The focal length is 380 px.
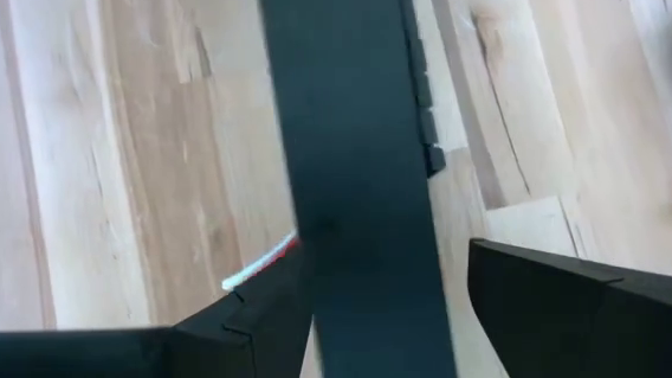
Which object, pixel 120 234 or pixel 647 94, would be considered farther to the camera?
pixel 120 234

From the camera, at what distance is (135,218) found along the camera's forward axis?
0.201 meters

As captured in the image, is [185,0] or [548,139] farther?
[185,0]

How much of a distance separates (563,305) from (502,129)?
4.82 inches

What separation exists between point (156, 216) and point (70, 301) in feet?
0.208

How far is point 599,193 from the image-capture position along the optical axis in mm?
169

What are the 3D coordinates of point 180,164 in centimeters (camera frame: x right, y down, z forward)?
(-7.9, -1.3, 19.9)

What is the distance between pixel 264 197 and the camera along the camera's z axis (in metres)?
0.192

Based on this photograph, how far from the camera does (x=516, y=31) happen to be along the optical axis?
17.9 centimetres

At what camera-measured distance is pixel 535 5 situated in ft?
0.586

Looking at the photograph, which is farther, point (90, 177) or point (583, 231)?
point (90, 177)

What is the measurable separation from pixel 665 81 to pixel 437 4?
11.1 centimetres

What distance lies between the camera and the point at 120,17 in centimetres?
21.0

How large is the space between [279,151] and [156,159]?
0.065m

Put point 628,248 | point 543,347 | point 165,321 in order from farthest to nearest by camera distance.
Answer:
point 165,321 > point 628,248 > point 543,347

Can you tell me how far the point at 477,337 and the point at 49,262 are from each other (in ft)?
0.718

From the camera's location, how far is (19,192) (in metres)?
0.211

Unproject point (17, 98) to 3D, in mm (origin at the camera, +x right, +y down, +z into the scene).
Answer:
(-173, -49, 215)

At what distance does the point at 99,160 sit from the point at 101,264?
0.054m

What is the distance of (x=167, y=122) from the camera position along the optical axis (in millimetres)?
202

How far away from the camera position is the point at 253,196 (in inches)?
7.57

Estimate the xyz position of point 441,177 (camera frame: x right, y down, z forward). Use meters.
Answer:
(0.050, -0.006, 0.180)

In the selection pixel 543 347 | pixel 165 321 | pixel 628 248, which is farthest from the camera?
pixel 165 321
